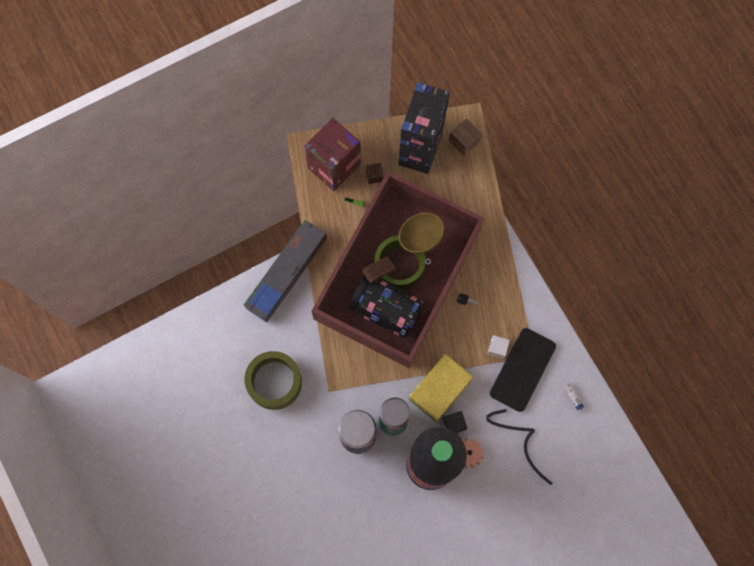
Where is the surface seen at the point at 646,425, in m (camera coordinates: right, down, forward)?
(0.706, 0.373, 2.692)

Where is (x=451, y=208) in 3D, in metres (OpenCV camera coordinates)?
(0.137, -0.137, 1.907)

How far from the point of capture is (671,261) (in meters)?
2.800

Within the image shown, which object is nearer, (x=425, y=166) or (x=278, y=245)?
(x=425, y=166)

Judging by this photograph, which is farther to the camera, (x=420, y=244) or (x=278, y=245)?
(x=278, y=245)

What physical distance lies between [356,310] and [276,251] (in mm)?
965

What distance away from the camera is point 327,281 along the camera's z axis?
1.856 m

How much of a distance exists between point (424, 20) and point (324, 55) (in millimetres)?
1007

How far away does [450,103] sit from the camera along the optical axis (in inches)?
114.52

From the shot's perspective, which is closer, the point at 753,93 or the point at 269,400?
the point at 269,400

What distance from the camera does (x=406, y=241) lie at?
1.893 metres

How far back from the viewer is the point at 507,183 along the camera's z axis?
285.2 centimetres

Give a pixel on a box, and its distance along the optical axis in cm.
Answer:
(333, 154), 186.6 cm

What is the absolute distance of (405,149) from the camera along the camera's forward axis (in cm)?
190.0

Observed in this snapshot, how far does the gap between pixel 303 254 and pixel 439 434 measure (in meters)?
0.477

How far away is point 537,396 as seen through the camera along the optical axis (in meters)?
1.886

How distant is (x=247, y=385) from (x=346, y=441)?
0.221 meters

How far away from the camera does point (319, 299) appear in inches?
72.75
